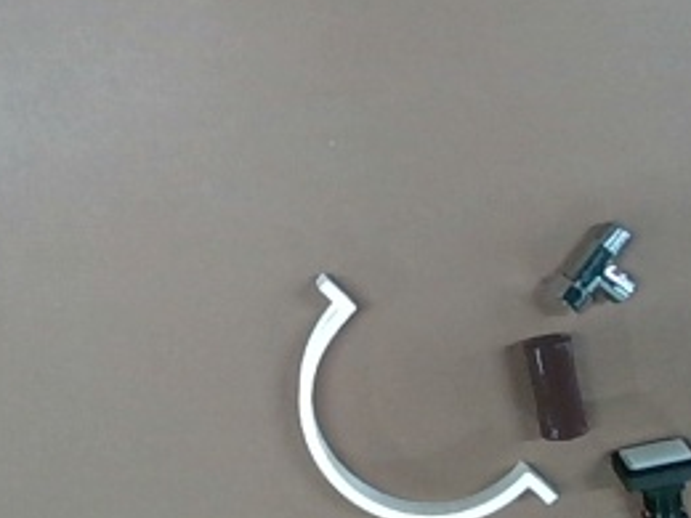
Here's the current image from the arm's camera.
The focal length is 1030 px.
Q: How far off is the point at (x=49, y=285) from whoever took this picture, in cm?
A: 65.0 cm.
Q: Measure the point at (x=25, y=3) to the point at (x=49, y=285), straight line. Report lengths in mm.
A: 177 mm.
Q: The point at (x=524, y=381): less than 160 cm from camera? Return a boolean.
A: True
